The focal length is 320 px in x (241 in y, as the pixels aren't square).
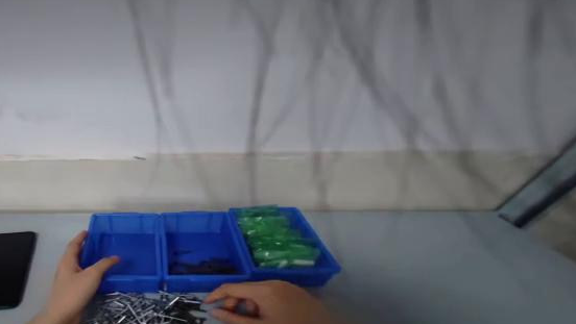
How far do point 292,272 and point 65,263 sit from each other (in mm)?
254

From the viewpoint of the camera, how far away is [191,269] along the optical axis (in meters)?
0.380

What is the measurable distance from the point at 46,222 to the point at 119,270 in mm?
194

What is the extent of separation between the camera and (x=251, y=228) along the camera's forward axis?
1.429ft

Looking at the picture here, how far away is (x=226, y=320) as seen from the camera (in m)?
0.297

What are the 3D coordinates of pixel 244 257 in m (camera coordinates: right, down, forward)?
(-0.041, 0.142, 0.377)

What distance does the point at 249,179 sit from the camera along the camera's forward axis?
50.8 centimetres

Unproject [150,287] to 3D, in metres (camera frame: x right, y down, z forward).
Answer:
(-0.135, 0.181, 0.317)

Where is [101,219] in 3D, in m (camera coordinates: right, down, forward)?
(-0.240, 0.098, 0.391)

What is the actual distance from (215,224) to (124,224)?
13.4 centimetres

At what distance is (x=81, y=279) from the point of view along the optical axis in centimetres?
25.7

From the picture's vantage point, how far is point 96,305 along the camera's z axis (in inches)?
11.41

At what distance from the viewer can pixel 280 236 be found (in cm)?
42.9

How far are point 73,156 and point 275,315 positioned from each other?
0.366 metres

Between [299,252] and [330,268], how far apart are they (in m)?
0.043

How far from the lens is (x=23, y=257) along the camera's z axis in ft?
1.039

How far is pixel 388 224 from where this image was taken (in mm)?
602
